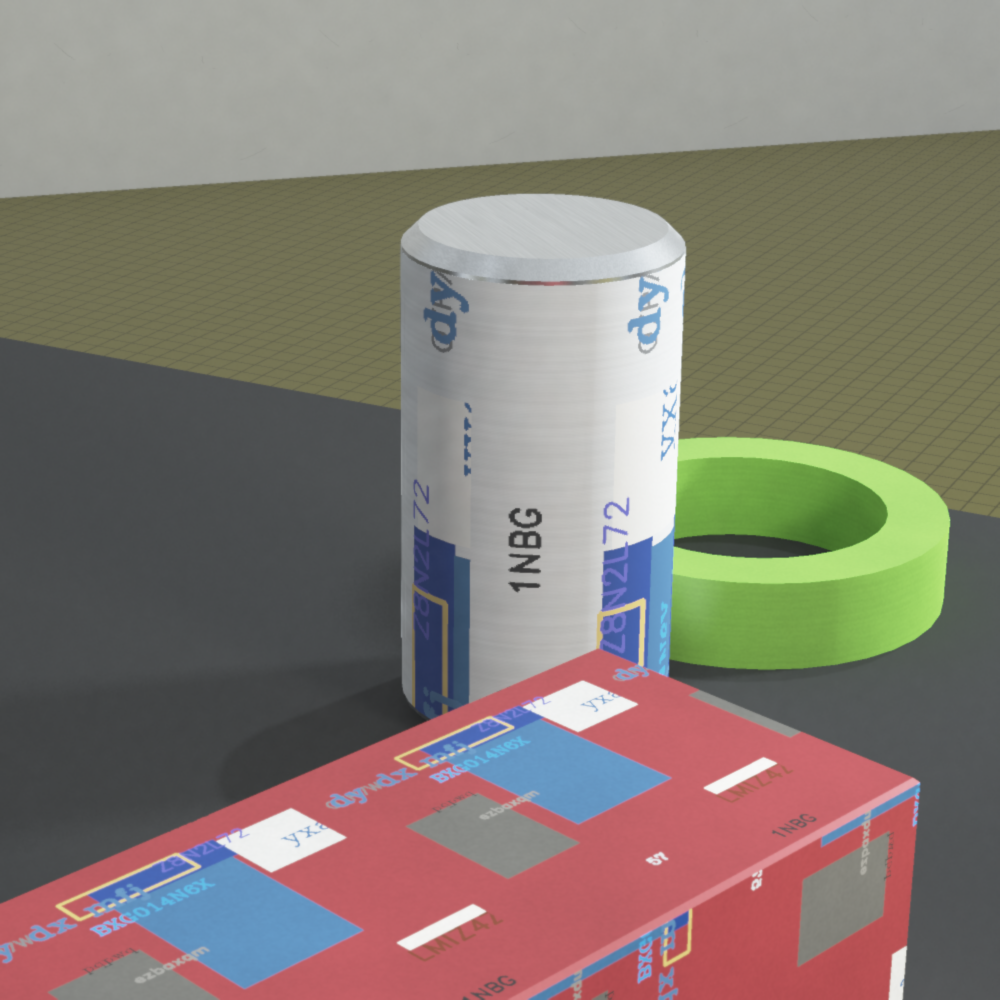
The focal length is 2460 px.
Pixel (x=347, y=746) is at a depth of 590 millimetres.
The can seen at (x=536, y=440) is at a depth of 555 millimetres.
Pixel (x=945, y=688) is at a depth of 624 millimetres.
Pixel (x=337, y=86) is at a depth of 3705 millimetres.
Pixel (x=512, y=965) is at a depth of 321 millimetres.
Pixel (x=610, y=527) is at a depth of 567 millimetres.
